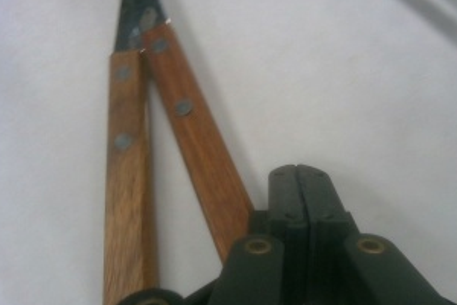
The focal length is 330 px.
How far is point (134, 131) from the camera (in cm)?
9.8
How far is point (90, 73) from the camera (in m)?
0.14
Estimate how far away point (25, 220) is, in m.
0.12
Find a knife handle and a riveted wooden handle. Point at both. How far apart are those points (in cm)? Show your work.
Knife handle: pixel (224, 202), depth ≈ 9.0 cm
Riveted wooden handle: pixel (130, 247), depth ≈ 9.2 cm
Difference in the image plane ≈ 3.0 cm
Depth difference = 9.2 − 9.0 = 0.2 cm
Straight-line distance = √(difference in the image plane² + depth difference²) = √(3.0² + 0.2²) = 3.0 cm
